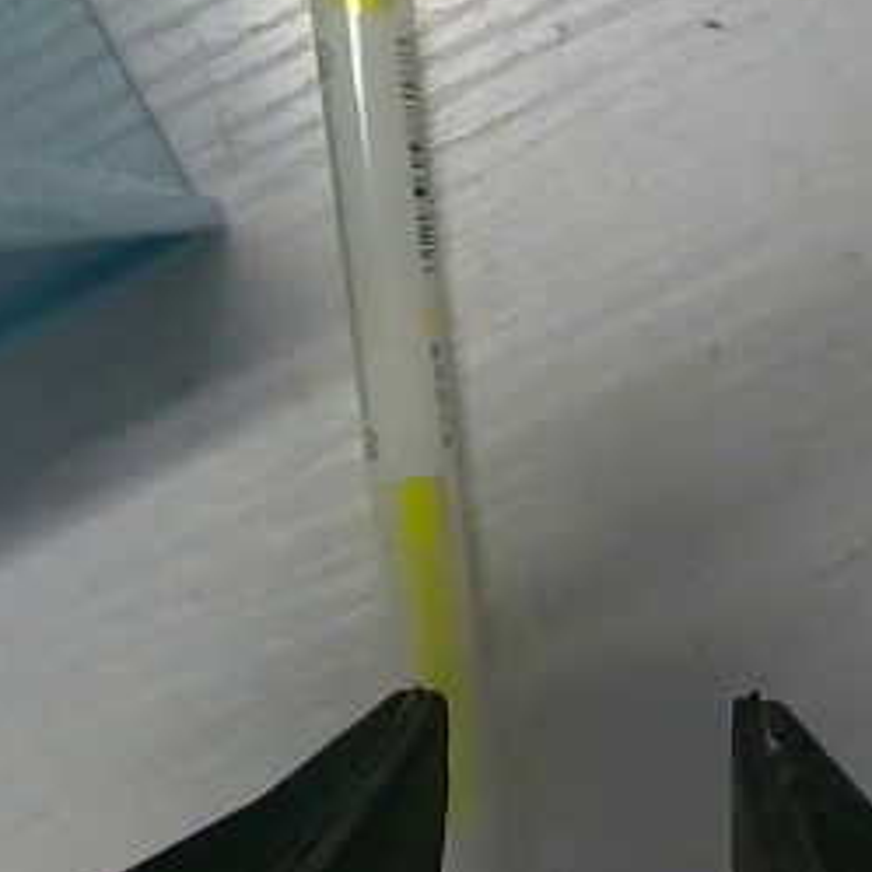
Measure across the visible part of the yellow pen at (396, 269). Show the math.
Real size ≈ 1.0 cm
Edges: (347, 275), (437, 265)
Size in pixels = √((437 - 347)² + (275 - 265)²) = 91 px
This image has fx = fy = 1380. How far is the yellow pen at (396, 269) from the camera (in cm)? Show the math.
Distance = focal length × real size / size in pixels = 1380 × 1.0 / 91 = 15.2 cm
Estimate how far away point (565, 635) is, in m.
0.17
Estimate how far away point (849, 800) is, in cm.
11.0
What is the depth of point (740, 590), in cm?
16.5
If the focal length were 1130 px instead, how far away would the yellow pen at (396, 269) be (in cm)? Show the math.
Distance = focal length × real size / size in pixels = 1130 × 1.0 / 91 = 12.4 cm
